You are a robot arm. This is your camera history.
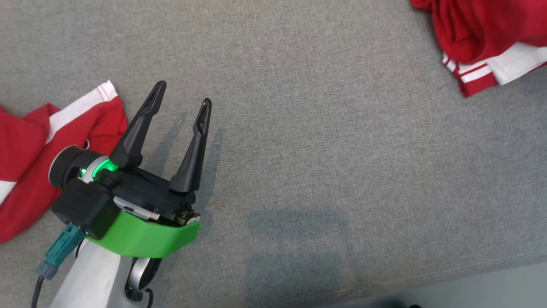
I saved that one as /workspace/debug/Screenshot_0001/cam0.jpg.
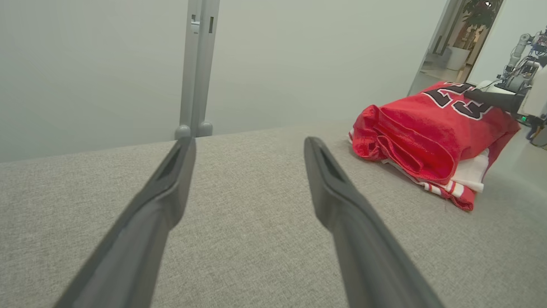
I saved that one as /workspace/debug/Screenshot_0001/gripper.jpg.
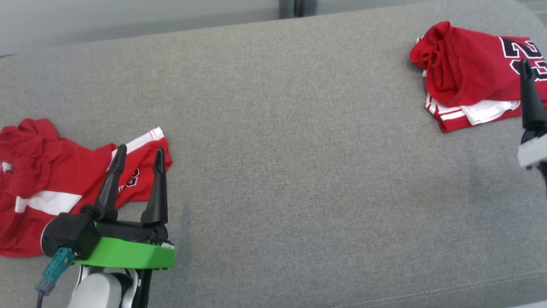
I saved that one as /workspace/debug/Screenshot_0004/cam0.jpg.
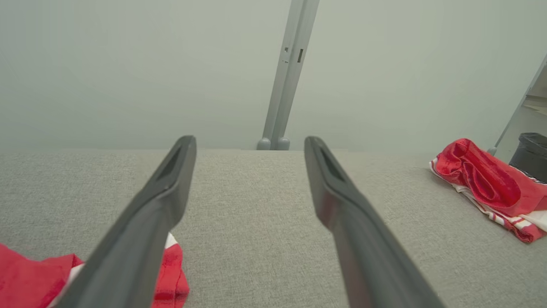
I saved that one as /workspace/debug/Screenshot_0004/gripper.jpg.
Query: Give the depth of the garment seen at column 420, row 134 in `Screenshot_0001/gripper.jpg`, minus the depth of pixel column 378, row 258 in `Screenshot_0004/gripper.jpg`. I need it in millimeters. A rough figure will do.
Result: 350mm.
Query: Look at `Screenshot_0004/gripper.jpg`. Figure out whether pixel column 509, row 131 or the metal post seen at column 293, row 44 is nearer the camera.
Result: The metal post seen at column 293, row 44.
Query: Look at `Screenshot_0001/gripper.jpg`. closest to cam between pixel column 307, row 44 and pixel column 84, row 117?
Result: Pixel column 84, row 117.
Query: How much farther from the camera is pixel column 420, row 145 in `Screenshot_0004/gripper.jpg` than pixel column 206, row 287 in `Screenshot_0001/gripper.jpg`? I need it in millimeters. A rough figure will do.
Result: 882mm.
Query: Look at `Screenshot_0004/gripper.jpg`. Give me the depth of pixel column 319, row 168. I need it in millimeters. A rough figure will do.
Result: 93mm.
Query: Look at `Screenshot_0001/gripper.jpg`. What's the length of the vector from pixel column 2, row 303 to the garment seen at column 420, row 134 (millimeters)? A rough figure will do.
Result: 473mm.
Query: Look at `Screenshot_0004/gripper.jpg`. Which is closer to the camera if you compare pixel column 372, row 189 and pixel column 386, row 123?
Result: Pixel column 372, row 189.
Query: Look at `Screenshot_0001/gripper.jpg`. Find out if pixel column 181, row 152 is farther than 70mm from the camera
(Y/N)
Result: Y.
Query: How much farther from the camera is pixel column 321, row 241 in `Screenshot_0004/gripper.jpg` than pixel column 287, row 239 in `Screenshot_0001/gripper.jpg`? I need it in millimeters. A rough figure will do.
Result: 69mm.
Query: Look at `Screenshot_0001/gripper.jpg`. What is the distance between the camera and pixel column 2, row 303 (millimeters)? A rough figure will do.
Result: 140mm.
